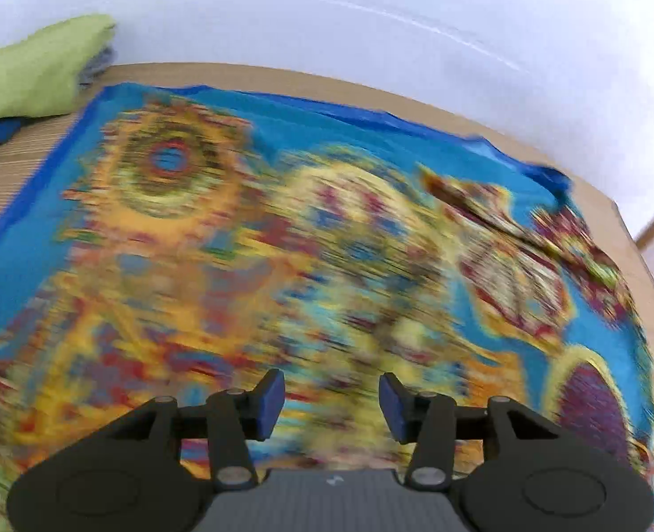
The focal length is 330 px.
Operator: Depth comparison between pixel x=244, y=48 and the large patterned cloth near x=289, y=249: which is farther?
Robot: pixel x=244, y=48
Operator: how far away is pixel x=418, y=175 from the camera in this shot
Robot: 40.2 centimeters
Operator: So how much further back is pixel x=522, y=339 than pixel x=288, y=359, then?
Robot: 6.3 centimeters
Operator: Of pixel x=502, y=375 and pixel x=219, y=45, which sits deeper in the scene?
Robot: pixel x=219, y=45
